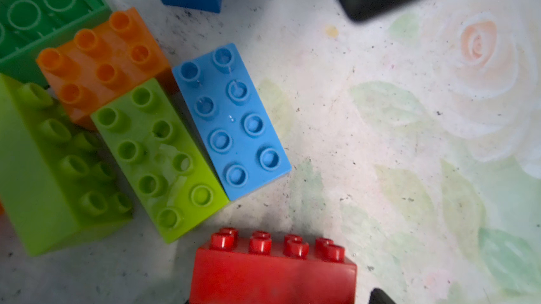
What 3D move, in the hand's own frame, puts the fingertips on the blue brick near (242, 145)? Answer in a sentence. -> Measured from the fingertips in the gripper frame, the blue brick near (242, 145) lies 2.0 cm left, 5.5 cm up and 2.5 cm forward.
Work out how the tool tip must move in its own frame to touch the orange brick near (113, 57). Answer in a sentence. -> It's 7.4 cm left, 8.8 cm up and 3.9 cm forward in the gripper's frame.
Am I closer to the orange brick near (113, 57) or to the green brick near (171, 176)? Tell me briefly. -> The nearer one: the green brick.
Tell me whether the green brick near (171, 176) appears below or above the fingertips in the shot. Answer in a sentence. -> The green brick near (171, 176) appears above the fingertips in the shot.
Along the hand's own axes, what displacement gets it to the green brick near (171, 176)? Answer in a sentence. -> Using the gripper's own axes, the move from the fingertips to the green brick near (171, 176) is 4.9 cm left, 4.6 cm up and 1.6 cm forward.
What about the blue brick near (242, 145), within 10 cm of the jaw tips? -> yep
